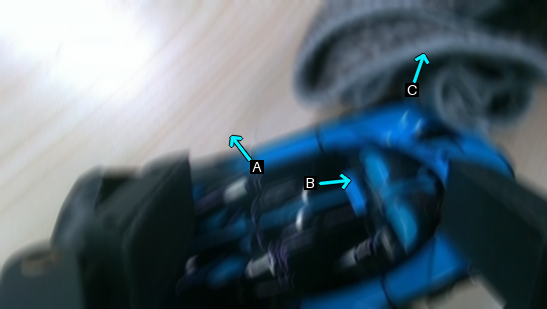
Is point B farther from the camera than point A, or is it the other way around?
point A
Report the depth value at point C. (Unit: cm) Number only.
9.8
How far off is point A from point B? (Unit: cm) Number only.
6.8
